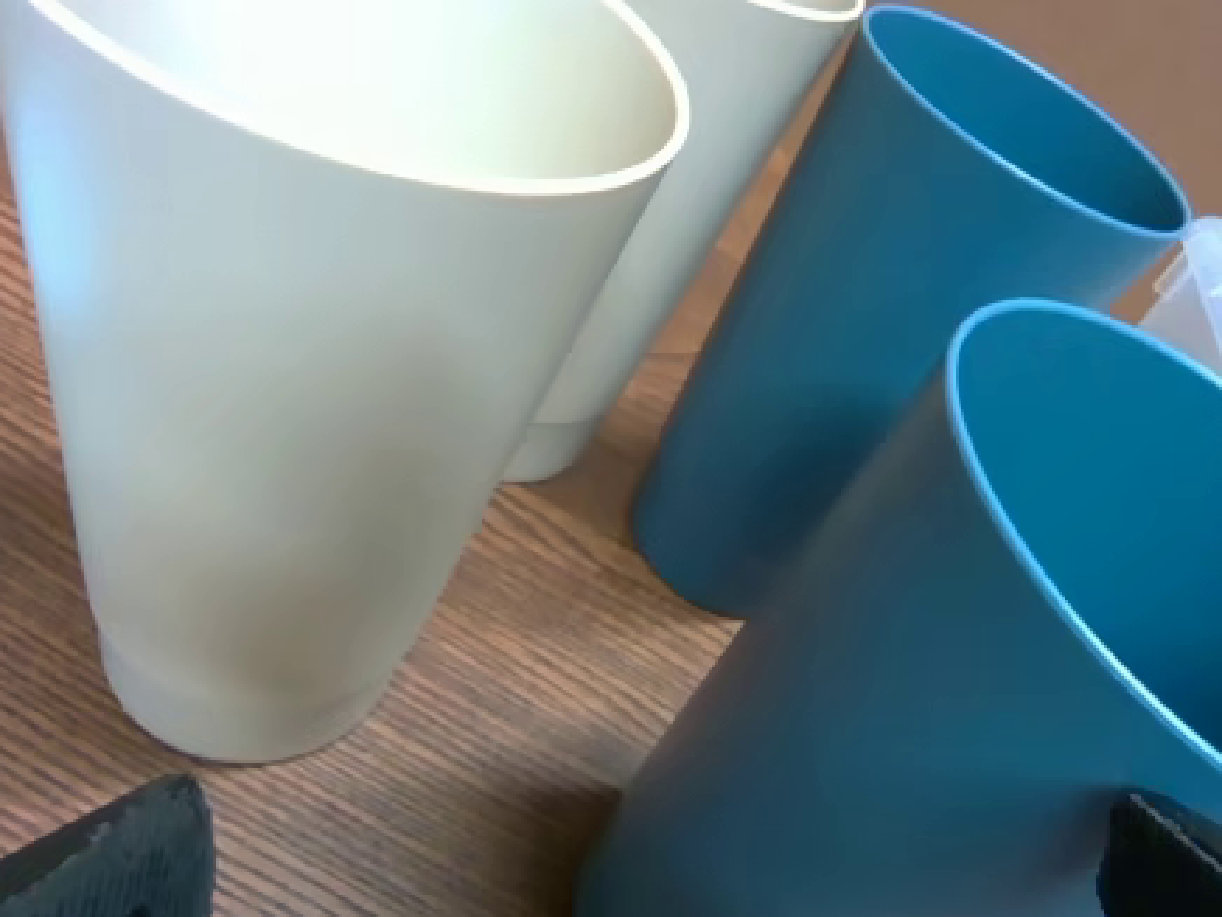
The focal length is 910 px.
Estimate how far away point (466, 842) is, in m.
0.22
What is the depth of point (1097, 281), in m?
0.20
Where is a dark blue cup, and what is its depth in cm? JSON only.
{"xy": [976, 194], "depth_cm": 18.9}
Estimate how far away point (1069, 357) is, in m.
0.15
